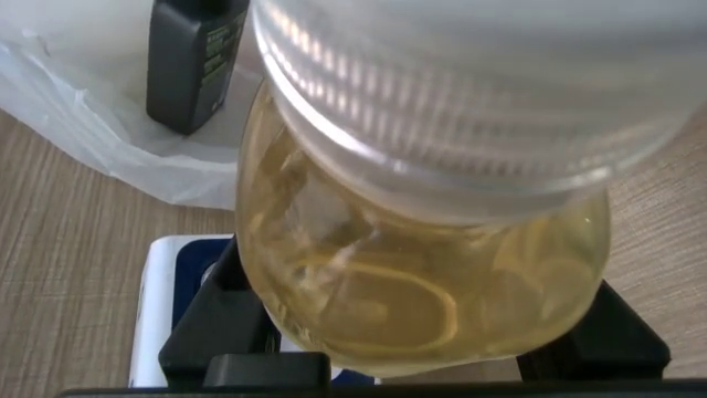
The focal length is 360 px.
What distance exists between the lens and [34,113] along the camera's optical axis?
0.221 m

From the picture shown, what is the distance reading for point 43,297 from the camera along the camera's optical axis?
179 millimetres

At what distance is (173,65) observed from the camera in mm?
240

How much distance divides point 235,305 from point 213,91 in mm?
240

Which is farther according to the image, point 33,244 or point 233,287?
point 33,244

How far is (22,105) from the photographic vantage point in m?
0.221

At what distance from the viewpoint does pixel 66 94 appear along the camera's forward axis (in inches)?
7.35

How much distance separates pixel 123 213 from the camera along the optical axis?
0.719ft

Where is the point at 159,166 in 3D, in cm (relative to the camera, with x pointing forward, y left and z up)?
(21.6, 11.5, 1.9)

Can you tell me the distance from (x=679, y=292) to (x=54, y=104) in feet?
1.360

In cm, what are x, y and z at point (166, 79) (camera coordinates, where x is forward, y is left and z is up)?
(24.9, 12.9, 8.2)

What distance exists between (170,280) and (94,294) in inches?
2.04

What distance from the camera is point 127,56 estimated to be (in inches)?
10.88

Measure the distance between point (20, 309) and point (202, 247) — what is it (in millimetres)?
88

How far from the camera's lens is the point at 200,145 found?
0.273 meters

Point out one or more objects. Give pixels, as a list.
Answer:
- bottle (425, 260)
- scanner (166, 321)

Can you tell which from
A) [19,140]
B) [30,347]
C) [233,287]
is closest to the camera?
[233,287]

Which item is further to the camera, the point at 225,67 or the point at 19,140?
the point at 225,67
